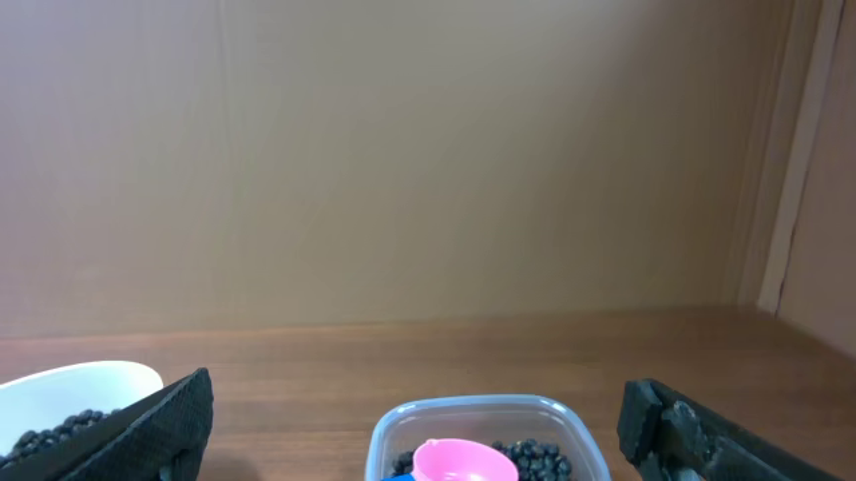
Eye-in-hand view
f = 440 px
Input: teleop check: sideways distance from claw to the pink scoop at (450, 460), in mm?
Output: It's 19 millimetres right.
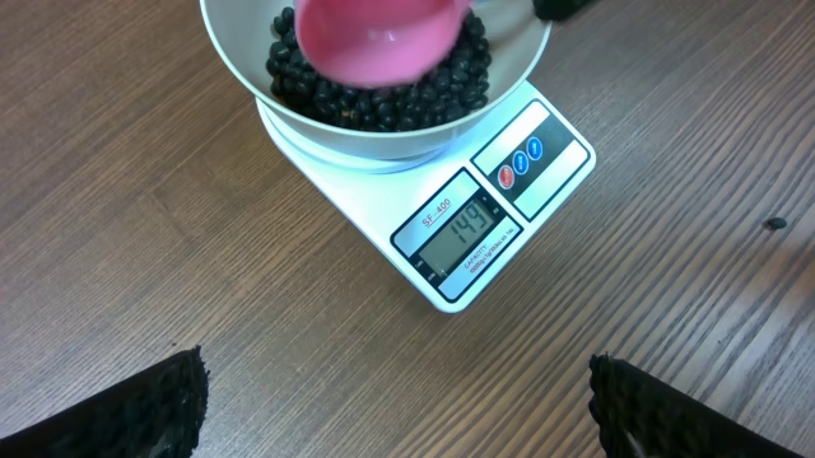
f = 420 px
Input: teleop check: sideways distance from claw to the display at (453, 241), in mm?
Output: It's 28 millimetres right.
